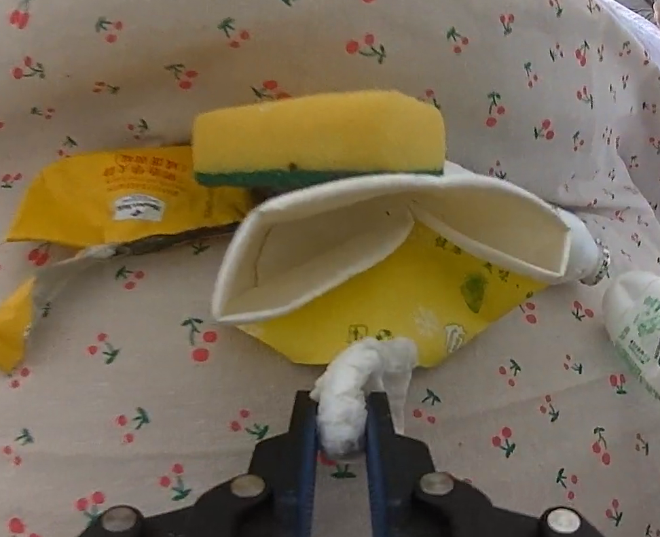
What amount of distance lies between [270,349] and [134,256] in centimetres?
7.2

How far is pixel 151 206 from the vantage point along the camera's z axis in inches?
6.30

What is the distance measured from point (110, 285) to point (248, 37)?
4.49 inches

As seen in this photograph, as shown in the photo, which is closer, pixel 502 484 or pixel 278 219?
pixel 278 219

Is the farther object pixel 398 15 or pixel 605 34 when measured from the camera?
pixel 605 34

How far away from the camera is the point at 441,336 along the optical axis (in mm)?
150

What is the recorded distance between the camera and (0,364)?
11.6 cm

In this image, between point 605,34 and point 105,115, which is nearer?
point 105,115

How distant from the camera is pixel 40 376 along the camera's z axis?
0.401 ft

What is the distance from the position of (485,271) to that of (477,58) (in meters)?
0.10

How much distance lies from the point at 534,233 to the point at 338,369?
0.09m

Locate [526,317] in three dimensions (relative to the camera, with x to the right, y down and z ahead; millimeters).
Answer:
(95, 23, 186)

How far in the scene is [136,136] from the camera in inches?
7.35

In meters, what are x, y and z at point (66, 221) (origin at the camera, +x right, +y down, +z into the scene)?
(-0.105, -0.021, 0.143)

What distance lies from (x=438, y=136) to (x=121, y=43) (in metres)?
0.13

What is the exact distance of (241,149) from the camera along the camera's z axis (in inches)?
5.51

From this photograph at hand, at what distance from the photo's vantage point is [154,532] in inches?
2.56

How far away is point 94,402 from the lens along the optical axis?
122mm

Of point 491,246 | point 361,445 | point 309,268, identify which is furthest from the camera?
point 491,246

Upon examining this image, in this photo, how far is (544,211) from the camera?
0.14 meters

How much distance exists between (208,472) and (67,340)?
0.07 meters

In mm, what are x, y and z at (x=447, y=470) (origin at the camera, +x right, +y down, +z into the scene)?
(42, 71, 132)

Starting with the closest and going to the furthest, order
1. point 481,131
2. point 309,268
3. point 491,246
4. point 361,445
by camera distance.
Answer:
1. point 361,445
2. point 309,268
3. point 491,246
4. point 481,131
